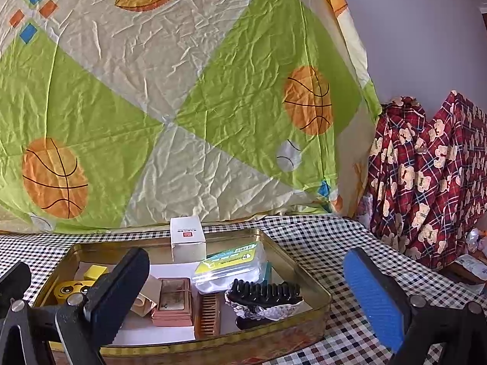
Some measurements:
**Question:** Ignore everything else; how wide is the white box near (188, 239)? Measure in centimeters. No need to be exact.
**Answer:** 4 cm.

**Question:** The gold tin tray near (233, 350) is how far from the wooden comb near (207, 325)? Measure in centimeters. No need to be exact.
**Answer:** 5 cm.

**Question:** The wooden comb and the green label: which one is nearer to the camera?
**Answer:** The wooden comb.

